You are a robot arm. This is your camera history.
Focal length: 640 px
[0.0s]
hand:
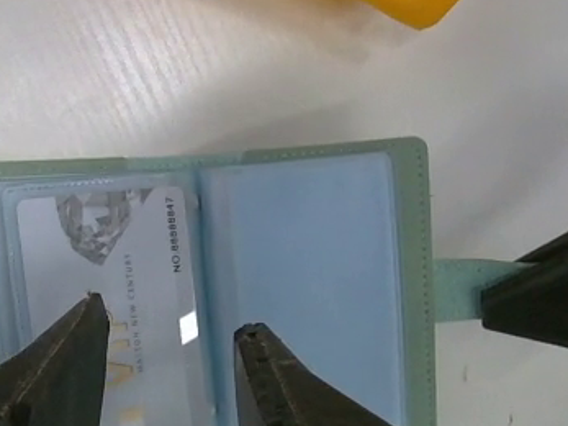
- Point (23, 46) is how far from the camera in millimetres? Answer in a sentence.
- Point (23, 46) appears at a camera distance of 195mm.
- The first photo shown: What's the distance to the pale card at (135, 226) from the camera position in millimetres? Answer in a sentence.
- The z-distance from the camera to the pale card at (135, 226) is 208mm.
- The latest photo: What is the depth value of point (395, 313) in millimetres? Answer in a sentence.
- From where the picture was taken, point (395, 313) is about 210mm away.
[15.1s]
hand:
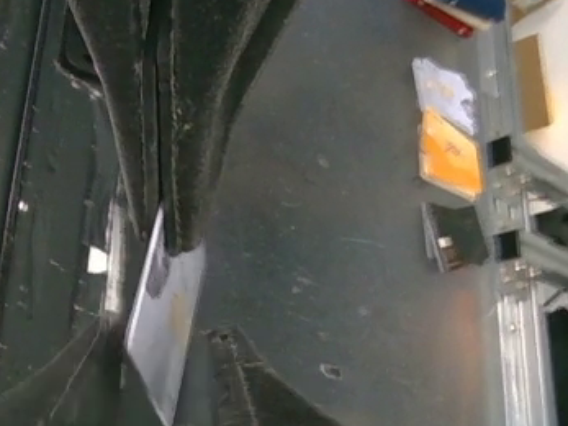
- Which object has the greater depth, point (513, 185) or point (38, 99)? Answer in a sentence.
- Comparing point (38, 99) and point (513, 185), the more distant object is point (513, 185).
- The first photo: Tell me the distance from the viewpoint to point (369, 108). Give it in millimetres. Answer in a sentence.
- From where the picture was taken, point (369, 108) is about 260mm away.
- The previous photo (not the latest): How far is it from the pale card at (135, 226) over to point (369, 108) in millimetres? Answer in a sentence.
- The distance from the pale card at (135, 226) to point (369, 108) is 107mm.
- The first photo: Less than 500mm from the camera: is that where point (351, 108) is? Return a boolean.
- True
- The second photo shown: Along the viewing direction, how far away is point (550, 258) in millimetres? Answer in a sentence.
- The distance from the camera to point (550, 258) is 737mm.
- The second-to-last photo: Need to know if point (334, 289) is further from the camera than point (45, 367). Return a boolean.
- True
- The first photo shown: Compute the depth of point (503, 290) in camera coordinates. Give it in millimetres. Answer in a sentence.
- Along the camera's viewing axis, point (503, 290) is 209mm out.
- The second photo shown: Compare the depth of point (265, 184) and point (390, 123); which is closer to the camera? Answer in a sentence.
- Measured from the camera, the closer of point (265, 184) and point (390, 123) is point (265, 184).
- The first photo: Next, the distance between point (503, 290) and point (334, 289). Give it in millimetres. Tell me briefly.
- Straight-line distance, point (503, 290) to point (334, 289): 52mm.
